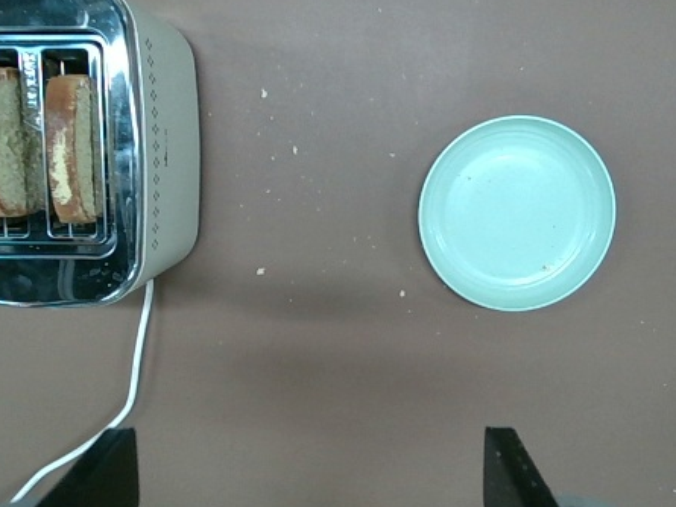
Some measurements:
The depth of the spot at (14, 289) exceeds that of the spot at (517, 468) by 32.4 cm.
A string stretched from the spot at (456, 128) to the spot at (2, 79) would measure 40.2 cm.
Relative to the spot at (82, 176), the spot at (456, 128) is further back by 18.1 cm.
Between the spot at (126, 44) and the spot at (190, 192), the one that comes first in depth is the spot at (126, 44).
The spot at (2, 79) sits 40.7 cm from the camera.
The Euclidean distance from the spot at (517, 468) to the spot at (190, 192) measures 48.5 cm.
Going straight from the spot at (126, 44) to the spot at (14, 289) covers 20.4 cm.
